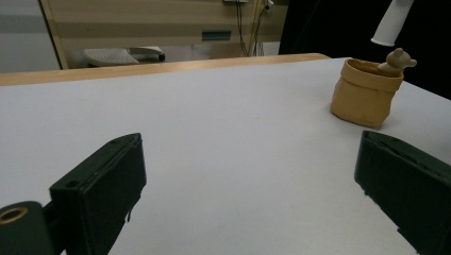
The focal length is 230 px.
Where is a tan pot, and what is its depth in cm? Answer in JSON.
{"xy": [365, 88], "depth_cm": 30.8}
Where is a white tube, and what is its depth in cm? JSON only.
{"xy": [390, 24], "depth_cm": 27.3}
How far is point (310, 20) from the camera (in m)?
1.292
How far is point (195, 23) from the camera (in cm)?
140.3
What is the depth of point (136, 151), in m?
0.083
